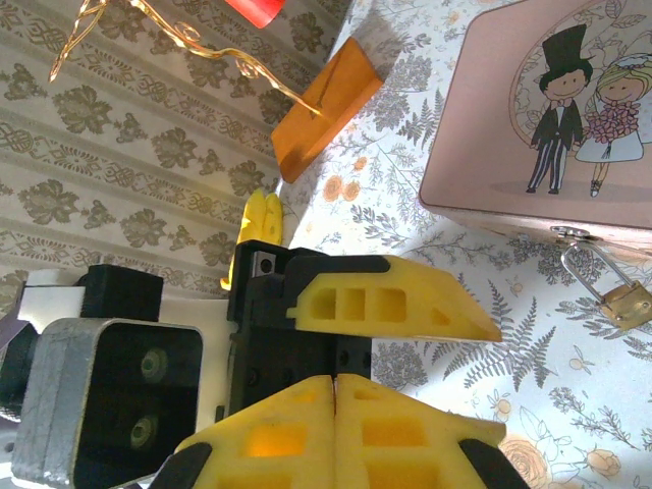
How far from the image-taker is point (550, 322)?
0.32m

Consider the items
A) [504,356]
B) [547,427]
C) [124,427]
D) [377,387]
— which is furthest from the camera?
[504,356]

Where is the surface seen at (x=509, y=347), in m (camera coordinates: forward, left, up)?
(0.336, -0.154, -0.088)

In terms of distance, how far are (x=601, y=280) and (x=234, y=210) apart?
585 millimetres

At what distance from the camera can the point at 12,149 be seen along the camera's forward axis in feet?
1.72

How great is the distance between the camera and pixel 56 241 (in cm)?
58.5

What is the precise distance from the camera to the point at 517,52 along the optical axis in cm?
30.5

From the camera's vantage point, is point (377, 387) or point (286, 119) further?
point (286, 119)

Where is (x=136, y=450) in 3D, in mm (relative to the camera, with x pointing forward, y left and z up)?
(109, 54, -57)

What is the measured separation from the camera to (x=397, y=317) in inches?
4.82

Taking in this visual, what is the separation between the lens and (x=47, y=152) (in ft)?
1.80

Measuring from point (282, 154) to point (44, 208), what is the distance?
0.36m

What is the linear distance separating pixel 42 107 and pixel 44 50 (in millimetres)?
72

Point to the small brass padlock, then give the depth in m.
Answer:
(623,303), 0.267 m

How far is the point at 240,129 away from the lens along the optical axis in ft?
2.29

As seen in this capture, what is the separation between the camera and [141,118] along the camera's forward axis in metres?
0.60

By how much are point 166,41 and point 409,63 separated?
36.2 centimetres

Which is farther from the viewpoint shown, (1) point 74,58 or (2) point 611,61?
(1) point 74,58
